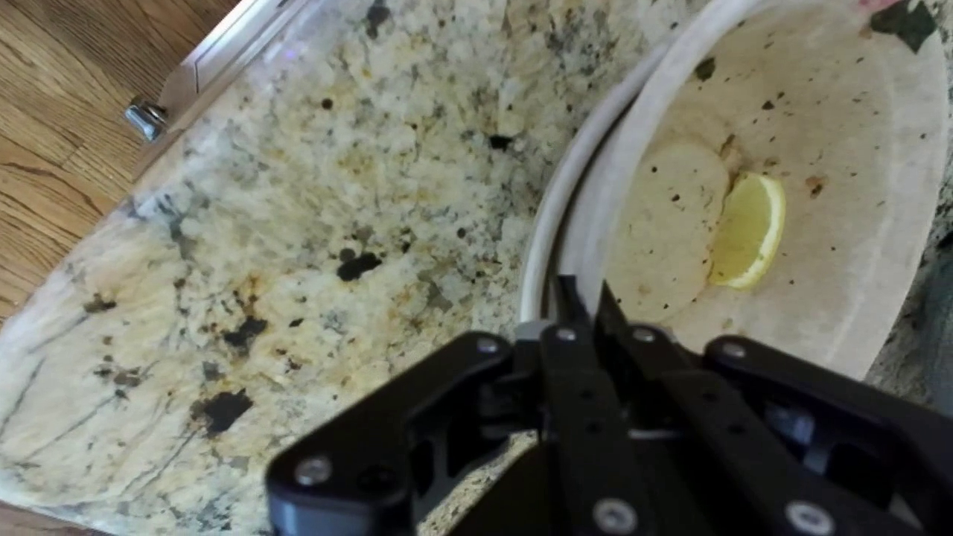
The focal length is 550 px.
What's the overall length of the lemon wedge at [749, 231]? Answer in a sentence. The estimated length of the lemon wedge at [749, 231] is 5.3 centimeters.
